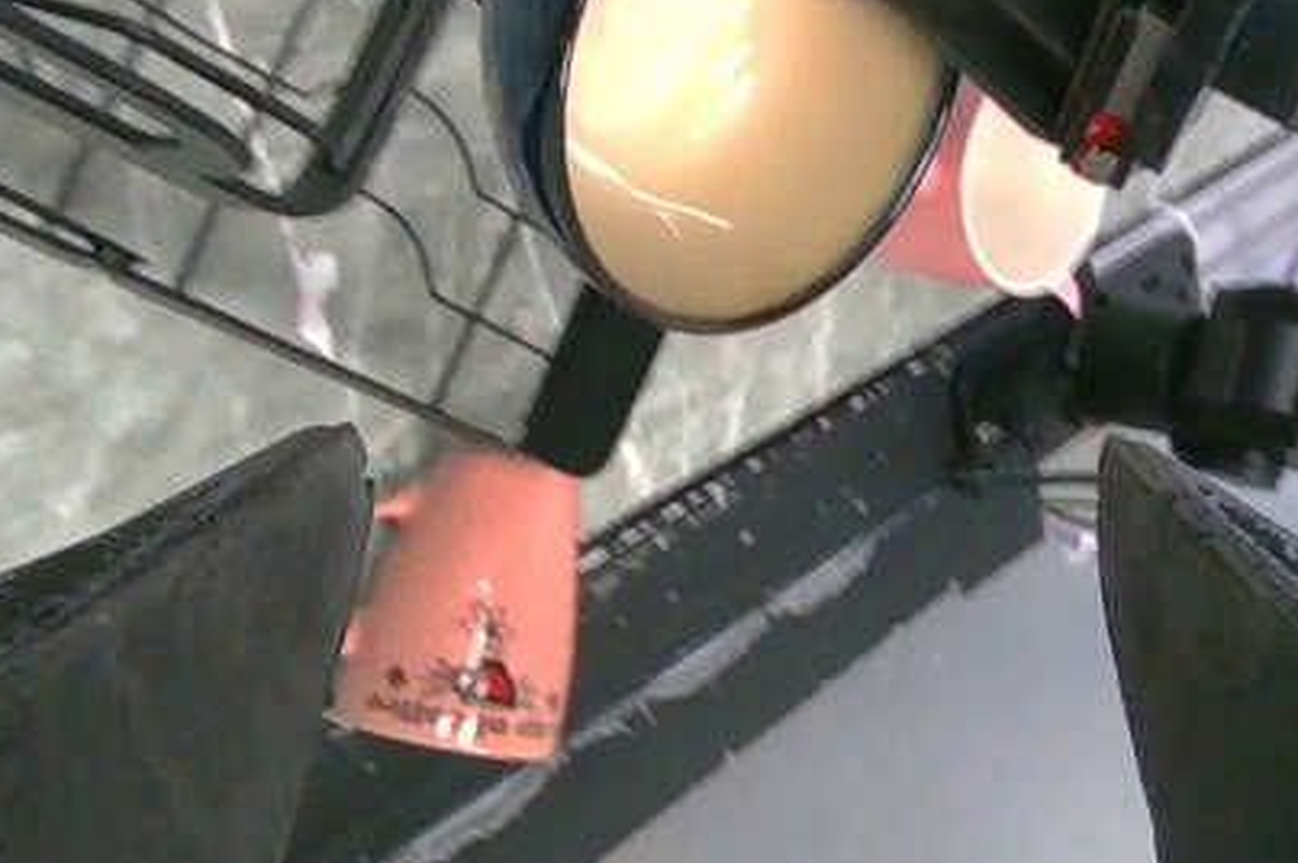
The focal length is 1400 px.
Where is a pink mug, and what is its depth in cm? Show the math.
Position in the image: (458, 648)
Edge pixels: (440, 750), (499, 453)
Size in pixels = √((499 - 440)² + (750 - 453)²) = 303 px
Real size ≈ 8.9 cm
Depth = focal length · real size / size in pixels = 1400 · 8.9 / 303 = 41.1 cm
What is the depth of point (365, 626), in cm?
42.3
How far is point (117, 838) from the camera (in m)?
0.094
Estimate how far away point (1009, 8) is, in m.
0.310
